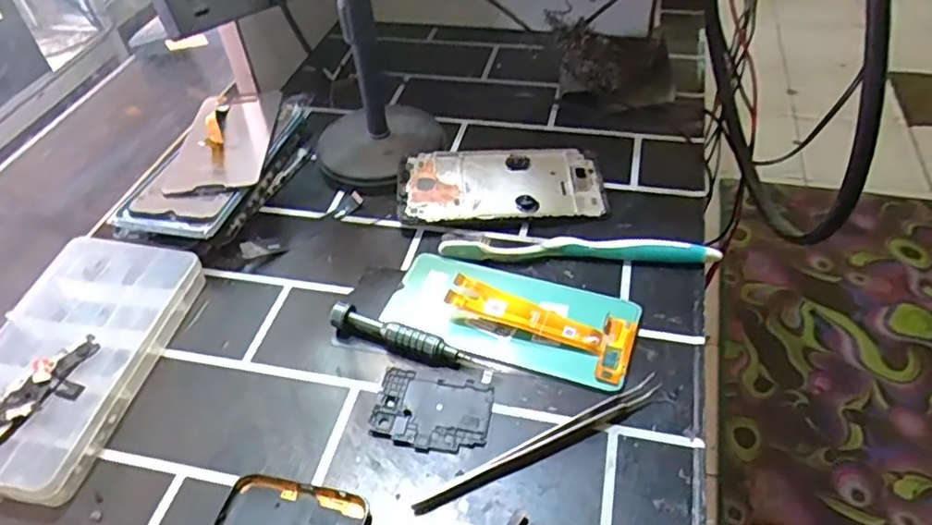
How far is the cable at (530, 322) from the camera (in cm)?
39.8
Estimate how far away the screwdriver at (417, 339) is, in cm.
39.2
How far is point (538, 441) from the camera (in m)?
0.34
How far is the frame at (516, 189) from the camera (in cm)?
48.8
